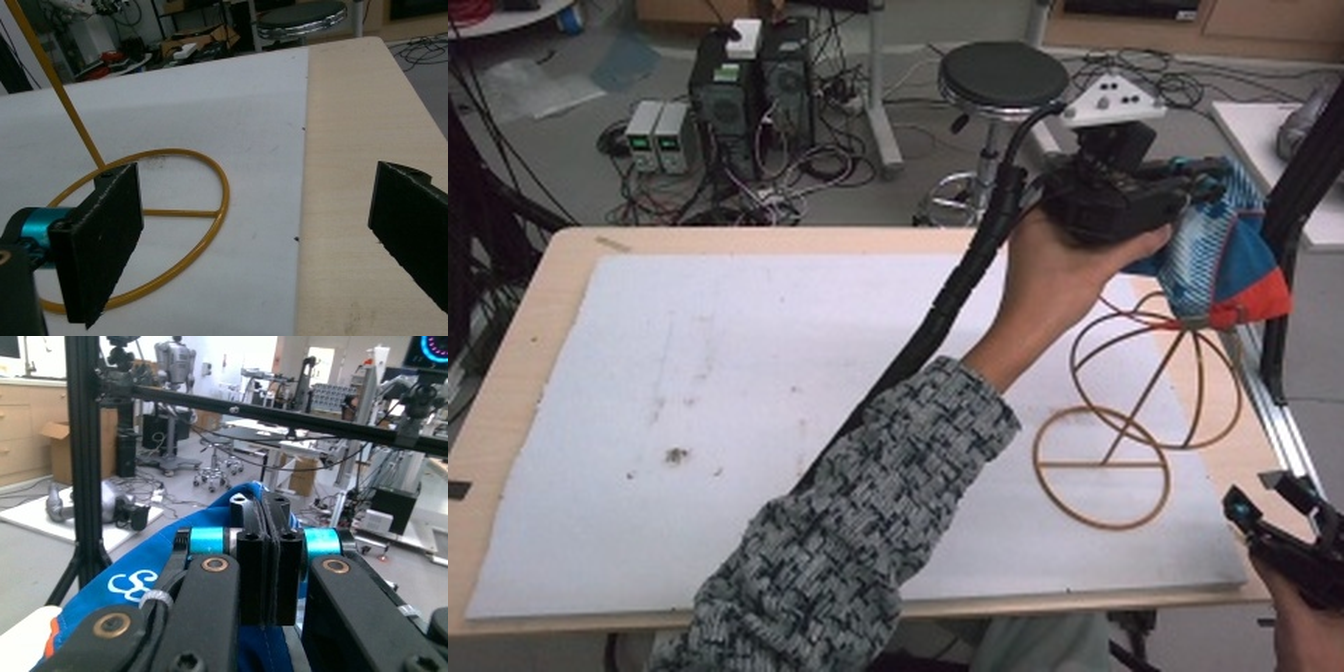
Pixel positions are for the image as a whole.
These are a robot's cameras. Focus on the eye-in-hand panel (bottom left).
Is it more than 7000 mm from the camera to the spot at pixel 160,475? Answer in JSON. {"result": false}
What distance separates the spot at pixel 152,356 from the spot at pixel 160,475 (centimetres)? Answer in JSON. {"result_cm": 132.1}
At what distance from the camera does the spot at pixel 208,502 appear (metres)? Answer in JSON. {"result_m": 2.797}
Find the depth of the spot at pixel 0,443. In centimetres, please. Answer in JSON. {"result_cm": 243.2}
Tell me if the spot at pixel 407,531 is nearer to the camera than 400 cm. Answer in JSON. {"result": true}
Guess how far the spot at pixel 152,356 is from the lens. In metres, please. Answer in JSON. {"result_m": 3.346}
